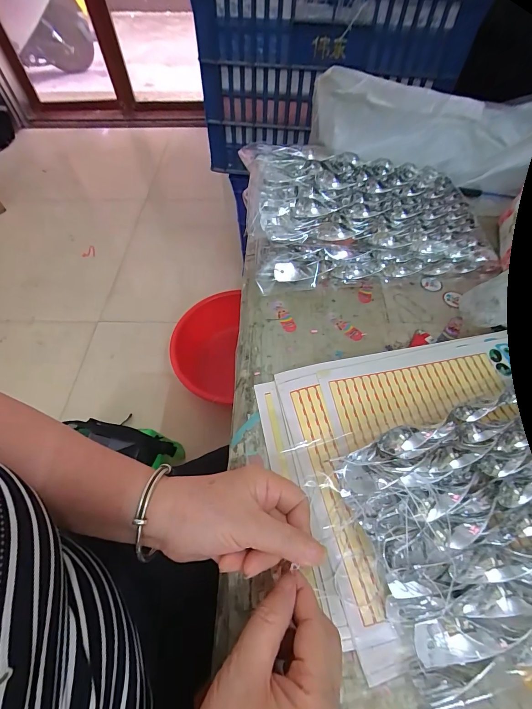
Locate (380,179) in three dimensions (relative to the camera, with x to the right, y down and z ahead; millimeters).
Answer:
(156, -238, 444)

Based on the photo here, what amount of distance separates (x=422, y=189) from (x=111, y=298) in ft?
4.099

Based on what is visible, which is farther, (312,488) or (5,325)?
(5,325)

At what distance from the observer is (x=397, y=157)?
1.860 ft

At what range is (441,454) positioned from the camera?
26.2 centimetres

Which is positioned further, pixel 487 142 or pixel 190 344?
pixel 190 344

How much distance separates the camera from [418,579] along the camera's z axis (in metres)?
0.232

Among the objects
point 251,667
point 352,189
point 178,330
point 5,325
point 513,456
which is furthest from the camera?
point 5,325

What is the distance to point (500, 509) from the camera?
0.249 meters

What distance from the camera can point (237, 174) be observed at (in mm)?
1024

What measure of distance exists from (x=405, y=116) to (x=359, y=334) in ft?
1.325

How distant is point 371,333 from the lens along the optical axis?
385mm

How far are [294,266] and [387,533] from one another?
304 mm

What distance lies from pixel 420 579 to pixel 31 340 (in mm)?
1377

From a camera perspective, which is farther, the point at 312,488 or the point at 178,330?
the point at 178,330

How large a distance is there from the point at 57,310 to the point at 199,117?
71.19 inches

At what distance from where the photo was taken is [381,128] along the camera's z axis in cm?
54.1

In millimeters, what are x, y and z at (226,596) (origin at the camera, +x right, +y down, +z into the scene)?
(-30, 187, 252)

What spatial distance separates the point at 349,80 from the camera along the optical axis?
18.90 inches

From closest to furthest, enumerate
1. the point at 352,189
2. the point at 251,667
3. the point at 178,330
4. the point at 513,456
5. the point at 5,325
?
the point at 251,667 → the point at 513,456 → the point at 352,189 → the point at 178,330 → the point at 5,325

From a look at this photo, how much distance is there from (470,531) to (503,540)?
0.075ft

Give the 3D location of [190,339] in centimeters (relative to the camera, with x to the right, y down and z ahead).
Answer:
(-26.4, -5.1, 113.1)

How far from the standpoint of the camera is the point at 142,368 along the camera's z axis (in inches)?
43.54
